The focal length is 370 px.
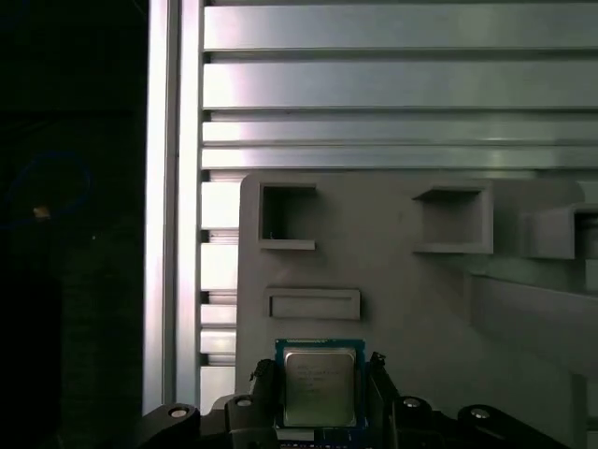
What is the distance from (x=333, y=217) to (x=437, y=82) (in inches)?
4.53

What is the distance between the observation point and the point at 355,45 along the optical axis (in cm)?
24.8

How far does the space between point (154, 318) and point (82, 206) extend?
1049 millimetres

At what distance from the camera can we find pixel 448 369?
9.03 inches

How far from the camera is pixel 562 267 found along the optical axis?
0.232 m

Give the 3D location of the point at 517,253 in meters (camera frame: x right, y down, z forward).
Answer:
(0.139, 0.015, 0.232)

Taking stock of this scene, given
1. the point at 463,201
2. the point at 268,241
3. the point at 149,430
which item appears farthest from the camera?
the point at 463,201

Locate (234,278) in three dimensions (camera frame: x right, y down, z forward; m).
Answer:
(-0.041, 0.032, 0.241)

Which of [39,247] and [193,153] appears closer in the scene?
[193,153]

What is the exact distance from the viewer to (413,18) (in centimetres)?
24.8

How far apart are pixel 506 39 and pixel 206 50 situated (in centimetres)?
20.3

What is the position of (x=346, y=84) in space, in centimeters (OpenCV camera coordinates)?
(3.2, -9.7, 24.6)

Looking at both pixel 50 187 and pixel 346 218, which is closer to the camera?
pixel 346 218

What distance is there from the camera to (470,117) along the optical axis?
9.62 inches

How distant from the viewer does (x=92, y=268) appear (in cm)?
110.8

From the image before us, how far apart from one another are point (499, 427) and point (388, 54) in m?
0.226

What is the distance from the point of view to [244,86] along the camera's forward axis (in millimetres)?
248

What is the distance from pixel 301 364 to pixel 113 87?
1.233 meters

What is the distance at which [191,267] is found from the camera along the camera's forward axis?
0.243 meters

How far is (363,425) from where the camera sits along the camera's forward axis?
5.86 inches

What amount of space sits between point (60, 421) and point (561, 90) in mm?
1391

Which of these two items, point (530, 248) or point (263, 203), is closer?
point (263, 203)

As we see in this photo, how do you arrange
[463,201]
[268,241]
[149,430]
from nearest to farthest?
1. [149,430]
2. [268,241]
3. [463,201]
